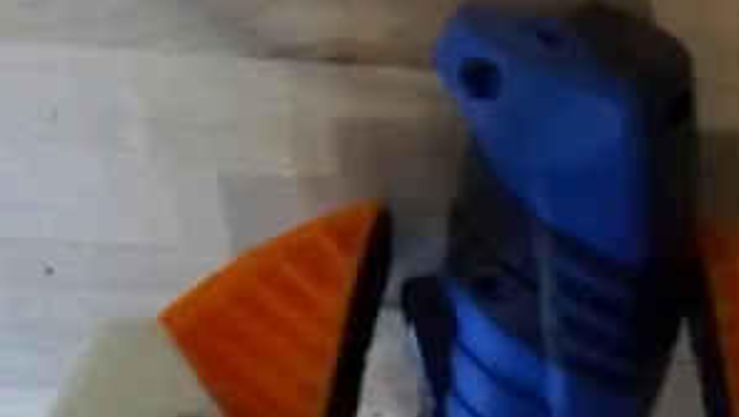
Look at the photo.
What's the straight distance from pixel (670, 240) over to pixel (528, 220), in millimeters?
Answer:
28 mm
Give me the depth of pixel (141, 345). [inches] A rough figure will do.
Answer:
6 in
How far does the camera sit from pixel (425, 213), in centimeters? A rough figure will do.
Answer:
20 cm
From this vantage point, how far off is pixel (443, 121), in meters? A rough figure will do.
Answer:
0.19 m
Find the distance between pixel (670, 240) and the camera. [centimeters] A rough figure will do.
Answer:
17 cm
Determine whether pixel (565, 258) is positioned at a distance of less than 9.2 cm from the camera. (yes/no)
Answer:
no
